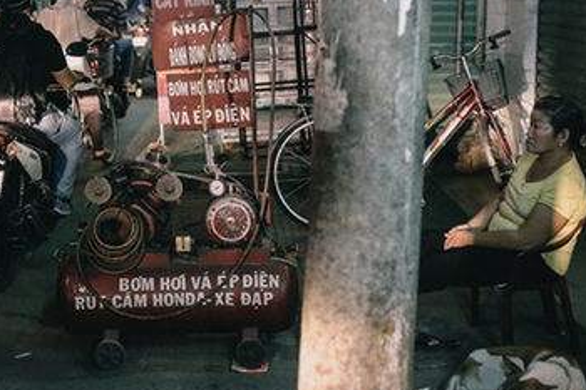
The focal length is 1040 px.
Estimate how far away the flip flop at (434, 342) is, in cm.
554.3
